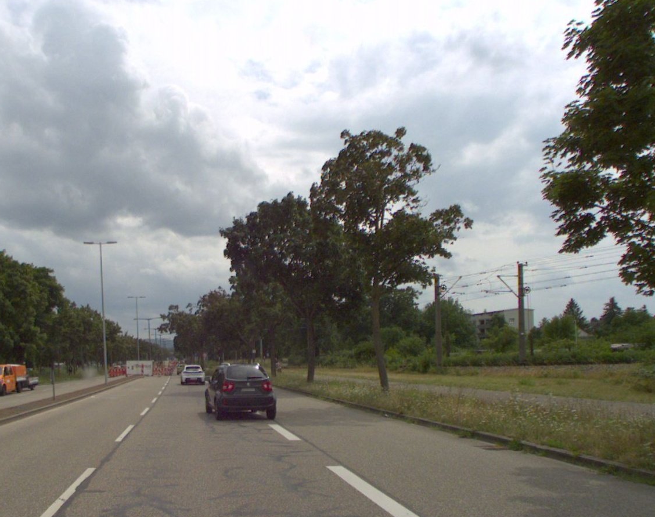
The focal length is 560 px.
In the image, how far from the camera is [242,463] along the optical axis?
324 inches

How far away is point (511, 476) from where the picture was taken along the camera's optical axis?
7789 millimetres

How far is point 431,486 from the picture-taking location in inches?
277

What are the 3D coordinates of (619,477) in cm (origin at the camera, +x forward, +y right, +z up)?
(793, 358, -280)

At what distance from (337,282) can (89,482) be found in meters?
23.6

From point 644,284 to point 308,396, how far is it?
17927 mm

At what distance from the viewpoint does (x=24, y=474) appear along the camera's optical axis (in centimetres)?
683

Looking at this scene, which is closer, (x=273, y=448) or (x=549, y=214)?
(x=273, y=448)

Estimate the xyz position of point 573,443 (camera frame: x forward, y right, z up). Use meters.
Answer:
(9.62, 3.68, -2.88)

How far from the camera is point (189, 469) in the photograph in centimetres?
746

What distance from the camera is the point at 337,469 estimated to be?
7952 mm

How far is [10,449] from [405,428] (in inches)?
337

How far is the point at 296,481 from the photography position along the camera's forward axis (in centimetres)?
686

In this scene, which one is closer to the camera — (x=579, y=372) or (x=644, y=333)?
(x=579, y=372)

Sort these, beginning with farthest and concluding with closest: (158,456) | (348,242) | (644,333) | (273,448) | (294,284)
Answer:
1. (644,333)
2. (294,284)
3. (348,242)
4. (273,448)
5. (158,456)

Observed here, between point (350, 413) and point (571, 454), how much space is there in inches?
336

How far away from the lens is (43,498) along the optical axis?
17.9ft

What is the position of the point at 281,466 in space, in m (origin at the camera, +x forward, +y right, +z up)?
(8.00, -0.66, -2.99)

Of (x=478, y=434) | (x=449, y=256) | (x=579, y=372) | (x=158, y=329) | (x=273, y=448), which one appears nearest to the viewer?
(x=273, y=448)

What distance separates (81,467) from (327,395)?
17.0m

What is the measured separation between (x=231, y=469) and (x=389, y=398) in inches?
434

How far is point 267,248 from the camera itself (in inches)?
1227
